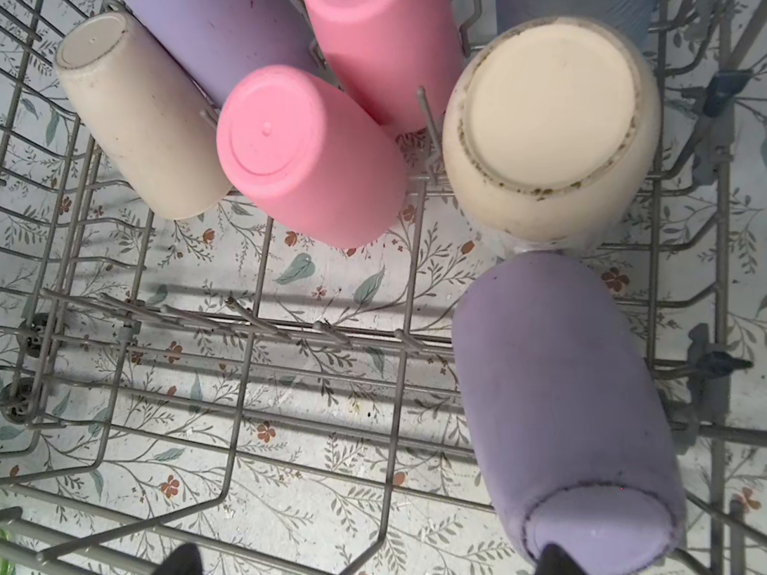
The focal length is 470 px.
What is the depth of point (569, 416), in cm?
14.8
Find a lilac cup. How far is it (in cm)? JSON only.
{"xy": [574, 448], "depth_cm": 14.1}
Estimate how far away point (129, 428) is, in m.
0.377
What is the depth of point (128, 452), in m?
0.377
